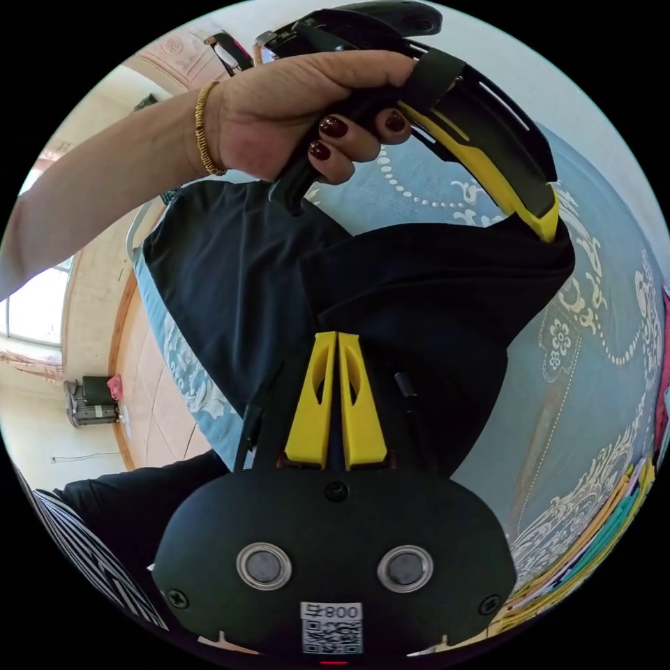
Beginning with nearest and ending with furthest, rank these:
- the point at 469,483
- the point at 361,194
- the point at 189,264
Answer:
the point at 469,483, the point at 361,194, the point at 189,264

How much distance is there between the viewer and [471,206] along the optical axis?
0.13 m

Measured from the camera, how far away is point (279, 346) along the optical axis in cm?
16.1

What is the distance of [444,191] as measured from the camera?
138mm

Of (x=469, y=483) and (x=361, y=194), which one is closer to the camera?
(x=469, y=483)

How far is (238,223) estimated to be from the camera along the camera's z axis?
20.3 cm

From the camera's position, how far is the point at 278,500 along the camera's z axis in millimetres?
41

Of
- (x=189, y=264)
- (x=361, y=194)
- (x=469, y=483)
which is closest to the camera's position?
(x=469, y=483)

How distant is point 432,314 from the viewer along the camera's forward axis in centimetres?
12.9

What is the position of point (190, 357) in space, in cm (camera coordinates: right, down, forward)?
(-18.6, 2.2, 20.7)

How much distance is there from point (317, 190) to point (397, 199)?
0.304 ft

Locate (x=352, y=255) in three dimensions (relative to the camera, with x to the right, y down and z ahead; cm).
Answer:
(1.3, -6.9, 15.1)

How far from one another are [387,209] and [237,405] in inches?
9.23

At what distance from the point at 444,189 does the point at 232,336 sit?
0.844 feet

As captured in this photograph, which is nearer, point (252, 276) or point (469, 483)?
point (469, 483)

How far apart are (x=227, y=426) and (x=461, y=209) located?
0.31 m

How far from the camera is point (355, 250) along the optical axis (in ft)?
0.49

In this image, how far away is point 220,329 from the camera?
0.19 meters

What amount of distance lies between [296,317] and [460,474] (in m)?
0.18

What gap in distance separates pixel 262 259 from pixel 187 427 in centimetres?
108.4

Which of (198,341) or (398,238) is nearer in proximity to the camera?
(398,238)

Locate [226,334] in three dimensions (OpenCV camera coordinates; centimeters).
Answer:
(-11.5, -0.6, 18.5)

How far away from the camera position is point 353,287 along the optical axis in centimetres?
14.9
